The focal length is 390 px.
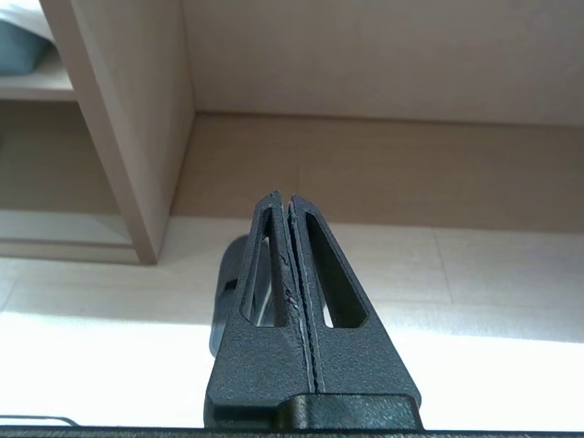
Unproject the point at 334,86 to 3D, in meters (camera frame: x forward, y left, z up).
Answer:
(1.065, -0.112, 0.355)

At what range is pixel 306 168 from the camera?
1010 millimetres

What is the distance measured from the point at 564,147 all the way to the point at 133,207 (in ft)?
3.66

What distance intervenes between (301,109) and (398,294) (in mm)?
584

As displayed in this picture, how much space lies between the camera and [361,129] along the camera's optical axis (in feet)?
3.65

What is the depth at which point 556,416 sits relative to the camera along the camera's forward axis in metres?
0.70

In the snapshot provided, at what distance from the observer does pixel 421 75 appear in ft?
3.42

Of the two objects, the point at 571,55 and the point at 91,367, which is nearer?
the point at 91,367

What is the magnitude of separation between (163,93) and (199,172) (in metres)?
0.25

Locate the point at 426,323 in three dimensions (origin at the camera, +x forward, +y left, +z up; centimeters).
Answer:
(78.4, -25.6, -20.2)

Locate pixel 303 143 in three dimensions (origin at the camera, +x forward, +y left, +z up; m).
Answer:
(1.067, -0.029, 0.202)

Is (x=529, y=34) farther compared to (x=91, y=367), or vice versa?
(x=529, y=34)

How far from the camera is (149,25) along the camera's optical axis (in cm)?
66.7

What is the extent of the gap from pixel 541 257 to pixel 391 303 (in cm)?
36.2

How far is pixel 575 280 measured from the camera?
870 mm

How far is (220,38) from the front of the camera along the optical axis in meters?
0.96

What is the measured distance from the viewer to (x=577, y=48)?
39.20 inches

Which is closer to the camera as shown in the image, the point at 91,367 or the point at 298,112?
the point at 91,367

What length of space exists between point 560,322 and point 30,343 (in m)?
1.02

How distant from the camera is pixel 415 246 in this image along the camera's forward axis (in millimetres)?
894

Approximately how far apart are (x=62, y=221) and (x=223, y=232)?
1.108 ft
